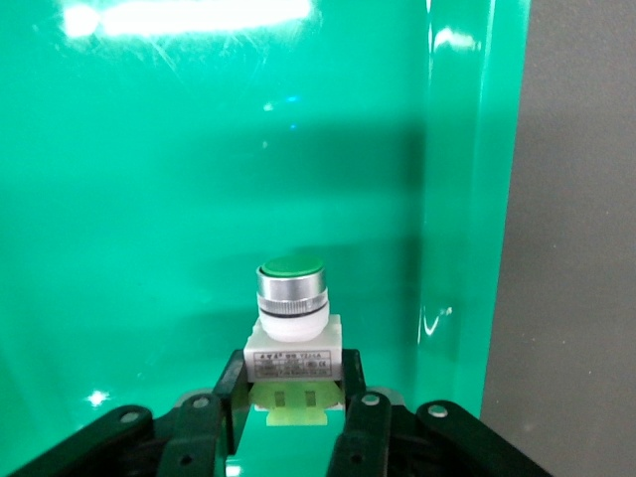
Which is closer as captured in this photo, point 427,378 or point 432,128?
point 432,128

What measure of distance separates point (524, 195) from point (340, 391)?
4.74 inches

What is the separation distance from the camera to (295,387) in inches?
5.74

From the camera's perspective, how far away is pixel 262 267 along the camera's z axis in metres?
0.150

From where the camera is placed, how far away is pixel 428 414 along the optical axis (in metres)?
0.108

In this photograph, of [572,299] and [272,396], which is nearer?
[272,396]

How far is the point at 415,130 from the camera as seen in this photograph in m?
0.163

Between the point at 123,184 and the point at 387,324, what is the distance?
0.467 ft

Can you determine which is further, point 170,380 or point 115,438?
point 170,380

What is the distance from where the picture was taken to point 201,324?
7.74 inches

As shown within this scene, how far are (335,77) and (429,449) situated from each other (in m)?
0.135

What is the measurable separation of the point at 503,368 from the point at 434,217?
10.8 centimetres

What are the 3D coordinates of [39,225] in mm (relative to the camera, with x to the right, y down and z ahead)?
(-127, -8, 172)

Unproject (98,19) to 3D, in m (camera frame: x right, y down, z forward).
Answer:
(-0.083, -0.084, 0.143)

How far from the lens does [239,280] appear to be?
188 mm

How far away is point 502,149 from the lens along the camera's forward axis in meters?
0.139

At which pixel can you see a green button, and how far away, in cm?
(291, 298), 14.1 cm

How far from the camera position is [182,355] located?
20.3 cm
